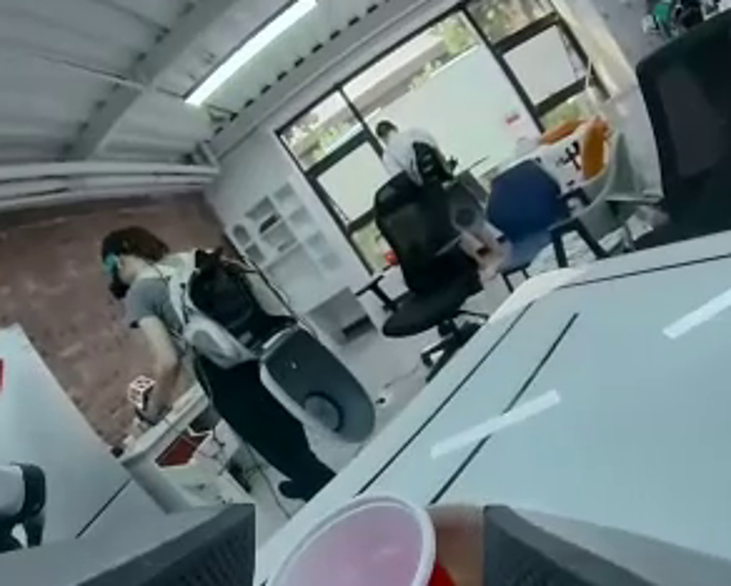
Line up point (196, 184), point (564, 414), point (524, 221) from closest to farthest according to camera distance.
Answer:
point (564, 414), point (524, 221), point (196, 184)

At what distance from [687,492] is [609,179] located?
49.73 inches

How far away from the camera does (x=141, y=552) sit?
5.6 cm

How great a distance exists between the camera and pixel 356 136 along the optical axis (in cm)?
418.2

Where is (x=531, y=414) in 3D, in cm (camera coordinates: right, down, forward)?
(12.4, 8.8, 25.8)

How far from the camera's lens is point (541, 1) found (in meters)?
3.453

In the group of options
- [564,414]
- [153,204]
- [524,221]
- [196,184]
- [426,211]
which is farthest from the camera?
[196,184]

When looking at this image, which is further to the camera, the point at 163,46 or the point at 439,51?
the point at 439,51

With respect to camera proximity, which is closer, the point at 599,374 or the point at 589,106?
the point at 599,374

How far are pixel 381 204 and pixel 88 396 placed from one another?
216.9 centimetres

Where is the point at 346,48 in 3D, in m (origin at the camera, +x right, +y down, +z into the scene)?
(-0.189, -2.595, 3.681)

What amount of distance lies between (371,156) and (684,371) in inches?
171.50

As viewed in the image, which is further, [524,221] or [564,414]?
[524,221]

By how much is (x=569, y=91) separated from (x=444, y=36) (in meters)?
1.484

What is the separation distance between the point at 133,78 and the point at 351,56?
2391 mm

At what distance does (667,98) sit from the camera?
64.4 centimetres

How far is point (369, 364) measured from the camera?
3.203 meters

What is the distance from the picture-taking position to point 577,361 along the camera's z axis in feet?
0.911

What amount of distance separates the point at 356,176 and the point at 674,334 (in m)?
4.329

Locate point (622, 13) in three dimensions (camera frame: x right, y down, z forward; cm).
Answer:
(244.1, -271.9, 281.7)

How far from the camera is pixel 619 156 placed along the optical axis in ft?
3.645

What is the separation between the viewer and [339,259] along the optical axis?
412.1cm

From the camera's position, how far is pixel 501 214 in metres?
2.019
